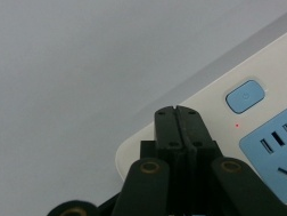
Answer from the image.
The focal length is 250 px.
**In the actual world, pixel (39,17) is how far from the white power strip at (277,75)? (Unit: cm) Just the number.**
17.4

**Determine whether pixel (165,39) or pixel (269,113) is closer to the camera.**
pixel (269,113)

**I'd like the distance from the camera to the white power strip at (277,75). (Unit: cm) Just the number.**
12.1

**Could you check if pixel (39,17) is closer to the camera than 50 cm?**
yes

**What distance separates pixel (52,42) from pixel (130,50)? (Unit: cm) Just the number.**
6.1

